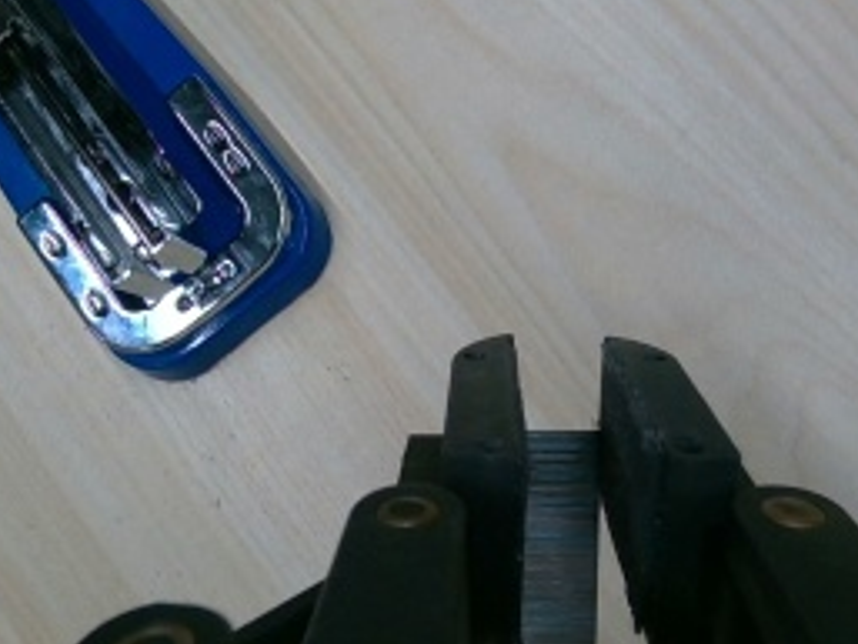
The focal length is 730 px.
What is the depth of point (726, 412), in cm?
16.1
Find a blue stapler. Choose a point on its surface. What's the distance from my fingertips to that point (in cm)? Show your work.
Where the fingertips would meet: at (553, 395), depth ≈ 11.2 cm
Blue stapler: at (175, 228), depth ≈ 15.8 cm
Forward = object depth - fingertip depth = 15.8 - 11.2 = 4.6 cm
Right of the fingertips ≈ -7.9 cm
Down from the fingertips ≈ -3.4 cm
Distance = √(forward² + right² + down²) = √(4.6² + (-7.9)² + (-3.4)²) = 9.8 cm
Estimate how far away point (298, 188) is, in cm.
16.6
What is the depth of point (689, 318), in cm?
16.4
